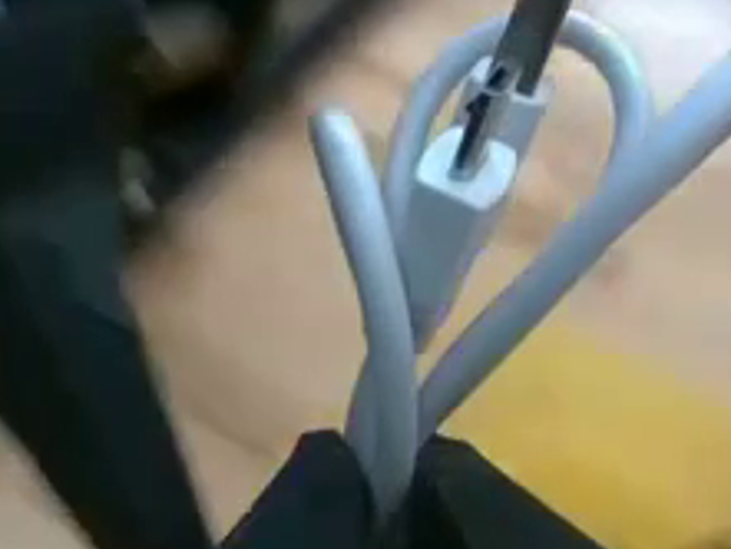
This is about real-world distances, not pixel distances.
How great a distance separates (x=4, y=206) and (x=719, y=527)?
321mm

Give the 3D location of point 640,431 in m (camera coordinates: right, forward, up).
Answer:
(0.102, 0.408, -0.059)

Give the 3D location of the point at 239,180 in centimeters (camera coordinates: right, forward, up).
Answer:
(-6.5, 55.0, 4.8)

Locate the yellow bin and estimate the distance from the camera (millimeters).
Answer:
(706, 514), 386 millimeters

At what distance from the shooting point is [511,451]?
413 mm

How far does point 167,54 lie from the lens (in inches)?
6.85

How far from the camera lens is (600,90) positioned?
1.747 feet

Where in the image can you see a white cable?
(477, 213)

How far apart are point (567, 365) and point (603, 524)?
60 millimetres

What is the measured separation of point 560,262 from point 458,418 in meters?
0.312

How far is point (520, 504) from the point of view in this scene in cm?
8.9

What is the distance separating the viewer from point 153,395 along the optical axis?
0.399 ft

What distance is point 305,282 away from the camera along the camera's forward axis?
19.58 inches

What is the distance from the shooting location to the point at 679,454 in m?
0.400

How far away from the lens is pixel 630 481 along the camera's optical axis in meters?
0.400

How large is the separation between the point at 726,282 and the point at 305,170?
0.681 ft
